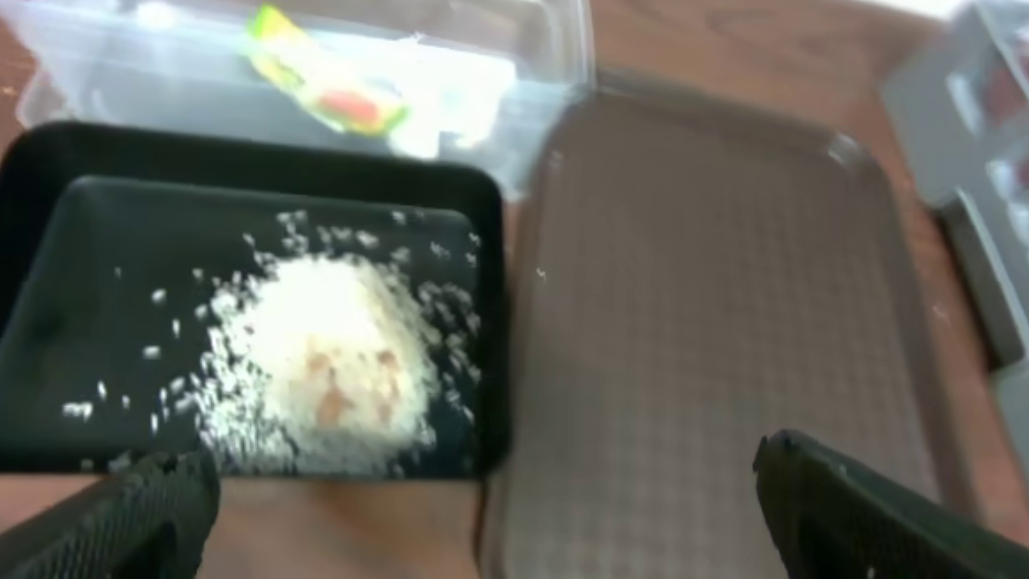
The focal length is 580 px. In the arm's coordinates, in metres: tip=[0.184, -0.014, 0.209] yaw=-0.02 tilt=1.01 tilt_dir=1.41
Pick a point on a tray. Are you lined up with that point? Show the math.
Tray: pixel (709, 331)
Going straight down, the gripper lands at: (379, 553)
Error right in the picture ≈ 0.202 m
Error up in the picture ≈ 0.134 m
Picture right, in the arm's axes = (cos(yaw), sin(yaw)) = (cos(-0.02), sin(-0.02)) = (1.000, -0.020)
Picture up, in the arm's axes = (-sin(yaw), cos(yaw)) = (0.020, 1.000)
Move = error right · picture right + error up · picture up = 0.202 · (1.000, -0.020) + 0.134 · (0.020, 1.000) = (0.205, 0.130) m
Goal = tip + move = (0.184, -0.014) + (0.205, 0.130) = (0.389, 0.116) m
Length of the move = √(0.205² + 0.130²) = 0.243 m
Lined up (within 0.02 m)? 0.243 ≥ 0.02, so no
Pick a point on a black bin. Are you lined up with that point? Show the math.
Black bin: pixel (71, 278)
Going straight down, the gripper lands at: (379, 553)
Error right in the picture ≈ -0.181 m
Error up in the picture ≈ 0.130 m
Picture right, in the arm's axes = (cos(yaw), sin(yaw)) = (cos(-0.02), sin(-0.02)) = (1.000, -0.020)
Picture up, in the arm's axes = (-sin(yaw), cos(yaw)) = (0.020, 1.000)
Move = error right · picture right + error up · picture up = -0.181 · (1.000, -0.020) + 0.130 · (0.020, 1.000) = (-0.178, 0.134) m
Goal = tip + move = (0.184, -0.014) + (-0.178, 0.134) = (0.006, 0.120) m
Length of the move = √((-0.178)² + 0.134²) = 0.223 m
Lined up (within 0.02 m)? 0.223 ≥ 0.02, so no
